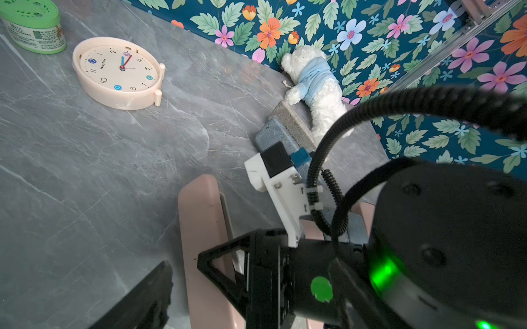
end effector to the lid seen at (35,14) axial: 27.3 centimetres
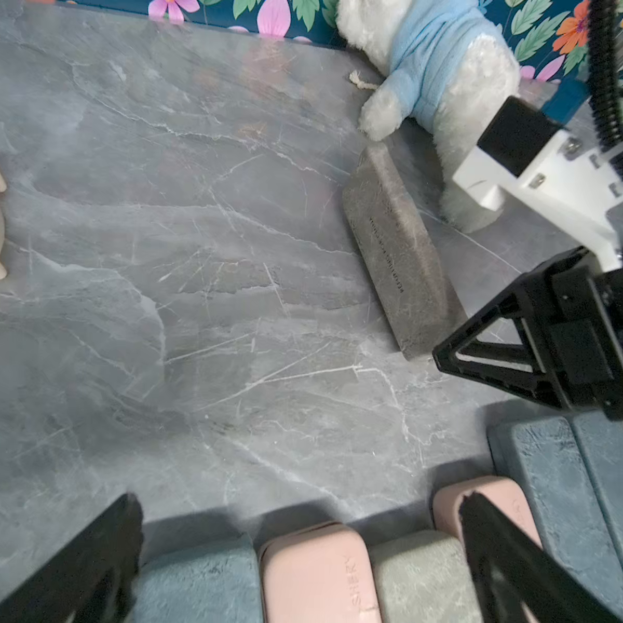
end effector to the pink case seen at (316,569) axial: 5.7 centimetres
